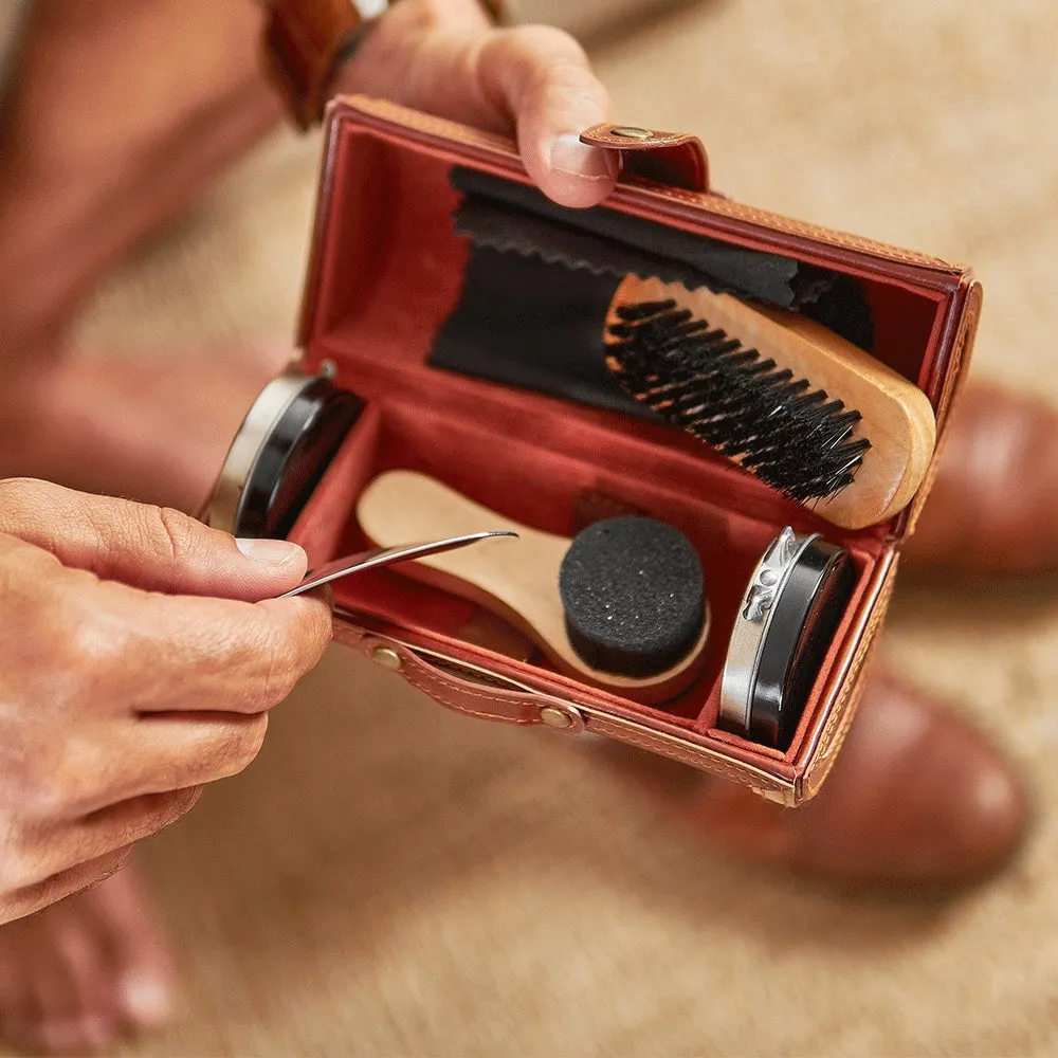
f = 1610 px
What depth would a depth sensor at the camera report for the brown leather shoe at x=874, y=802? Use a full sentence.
From the viewpoint of this photo, the brown leather shoe at x=874, y=802 is 57.2 cm away.
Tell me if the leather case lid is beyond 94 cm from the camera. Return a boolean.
False
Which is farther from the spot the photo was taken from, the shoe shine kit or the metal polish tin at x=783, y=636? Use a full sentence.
In terms of distance to the camera, between the shoe shine kit and the metal polish tin at x=783, y=636 the larger belongs to the shoe shine kit.
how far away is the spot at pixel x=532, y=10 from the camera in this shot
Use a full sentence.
The estimated depth of the spot at pixel x=532, y=10 from the camera is 71.3 cm.
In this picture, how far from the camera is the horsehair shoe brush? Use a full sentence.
In this image, the depth of the horsehair shoe brush is roughly 47.5 cm.
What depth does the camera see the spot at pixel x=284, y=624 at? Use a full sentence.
The depth of the spot at pixel x=284, y=624 is 42.8 cm.
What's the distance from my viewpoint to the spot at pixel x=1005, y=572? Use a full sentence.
In this image, the depth of the spot at pixel x=1005, y=572 is roughly 62.1 cm.
